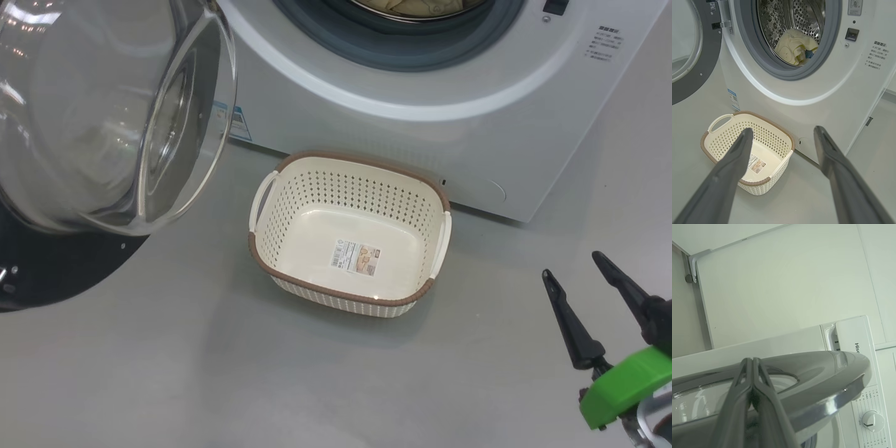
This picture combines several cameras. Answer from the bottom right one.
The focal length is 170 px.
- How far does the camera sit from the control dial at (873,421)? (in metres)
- 0.517 metres
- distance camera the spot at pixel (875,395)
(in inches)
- 20.7 inches
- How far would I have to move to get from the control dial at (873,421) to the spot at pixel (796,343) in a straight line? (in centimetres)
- 30.1 centimetres
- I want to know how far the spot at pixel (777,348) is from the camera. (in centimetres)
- 48.5 centimetres
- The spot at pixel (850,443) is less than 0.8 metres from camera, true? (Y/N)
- Y
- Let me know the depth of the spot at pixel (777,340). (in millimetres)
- 489 millimetres
